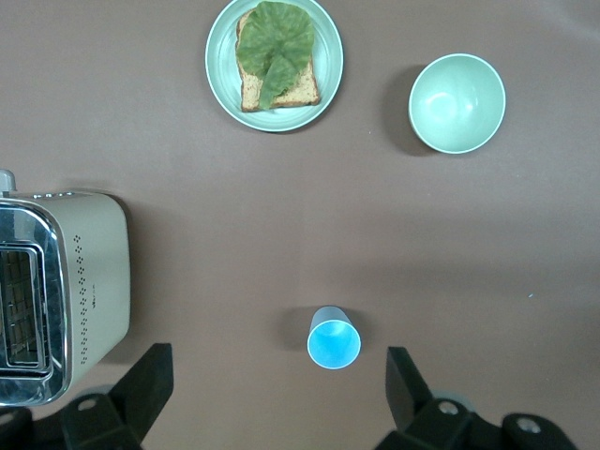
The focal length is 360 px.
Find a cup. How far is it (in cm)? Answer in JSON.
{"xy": [334, 339], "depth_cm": 59.0}
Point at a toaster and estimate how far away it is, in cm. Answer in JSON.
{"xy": [66, 286], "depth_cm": 41.7}
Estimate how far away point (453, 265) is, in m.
0.594
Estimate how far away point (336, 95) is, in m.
0.552
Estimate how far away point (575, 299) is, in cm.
60.4
